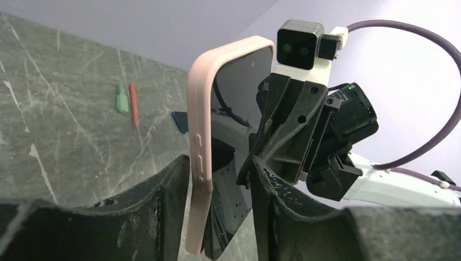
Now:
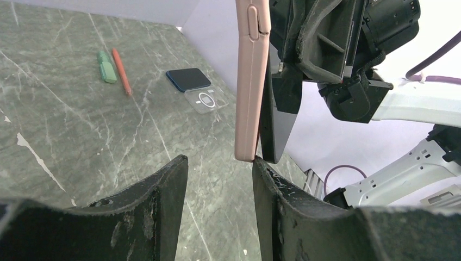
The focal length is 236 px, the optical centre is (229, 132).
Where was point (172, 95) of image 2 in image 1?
[173, 135]
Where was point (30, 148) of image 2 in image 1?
[39, 160]
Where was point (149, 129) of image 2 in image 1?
[146, 162]
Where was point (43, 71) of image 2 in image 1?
[68, 92]
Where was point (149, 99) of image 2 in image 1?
[152, 134]
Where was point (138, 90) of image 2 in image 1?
[144, 124]
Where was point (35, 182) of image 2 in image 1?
[34, 193]
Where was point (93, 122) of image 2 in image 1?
[99, 146]
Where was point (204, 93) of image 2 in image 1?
hidden
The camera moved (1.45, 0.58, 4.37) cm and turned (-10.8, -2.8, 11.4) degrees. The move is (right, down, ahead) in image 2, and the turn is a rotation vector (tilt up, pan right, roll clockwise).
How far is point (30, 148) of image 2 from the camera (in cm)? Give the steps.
Match in image 1: (39, 160)
Lens distortion: small
Without the rotation = (39, 160) rotated by (10.8, 2.8, -11.4) degrees = (65, 149)
Disparity in x = 65 - 30 = 35 px
Pixels from centre = 65 - 229 = -164 px
Depth = (focal length * move right - pixels from centre * move ahead) / disparity = (236 * 1.45 - (-164) * 4.37) / 35 = (342.2 - (-716.68)) / 35 = 1058.88 / 35 = 30.3 cm
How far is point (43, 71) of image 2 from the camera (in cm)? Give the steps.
Match in image 1: (68, 92)
Lens distortion: small
Without the rotation = (68, 92) rotated by (10.8, 2.8, -11.4) degrees = (70, 79)
Disparity in x = 70 - 43 = 27 px
Pixels from centre = 70 - 229 = -159 px
Depth = (focal length * move right - pixels from centre * move ahead) / disparity = (236 * 1.45 - (-159) * 4.37) / 27 = (342.2 - (-694.83)) / 27 = 1037.03 / 27 = 38.4 cm
